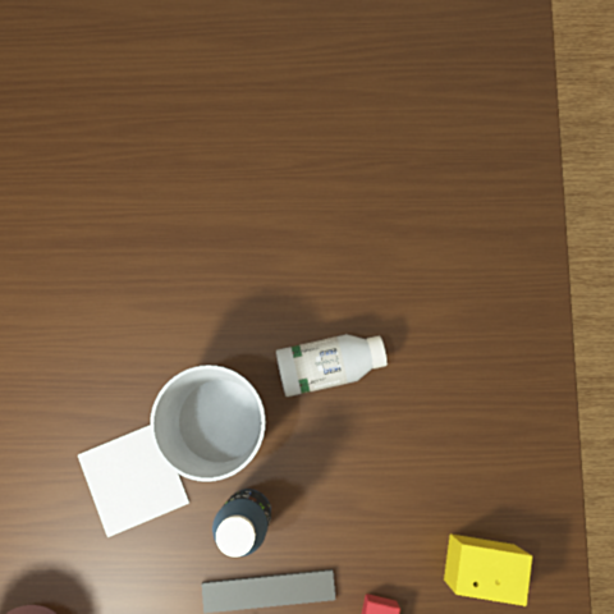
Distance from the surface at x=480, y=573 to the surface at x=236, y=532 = 23.5 centimetres
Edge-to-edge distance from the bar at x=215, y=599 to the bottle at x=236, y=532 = 3.8 centimetres
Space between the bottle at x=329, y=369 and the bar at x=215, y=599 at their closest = 17.0 centimetres
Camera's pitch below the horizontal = 82 deg
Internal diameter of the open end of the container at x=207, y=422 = 9.5 centimetres
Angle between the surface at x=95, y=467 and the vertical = 90 deg
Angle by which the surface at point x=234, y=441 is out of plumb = 90 deg
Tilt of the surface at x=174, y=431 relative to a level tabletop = 84 deg
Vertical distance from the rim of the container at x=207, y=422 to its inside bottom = 9.9 centimetres
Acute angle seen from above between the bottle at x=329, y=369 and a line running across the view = 13 deg
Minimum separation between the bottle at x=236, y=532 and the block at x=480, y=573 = 17.6 centimetres
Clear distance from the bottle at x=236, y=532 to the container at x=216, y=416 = 2.1 centimetres
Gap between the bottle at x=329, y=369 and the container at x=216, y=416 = 2.5 centimetres
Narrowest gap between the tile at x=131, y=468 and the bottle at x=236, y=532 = 3.6 centimetres
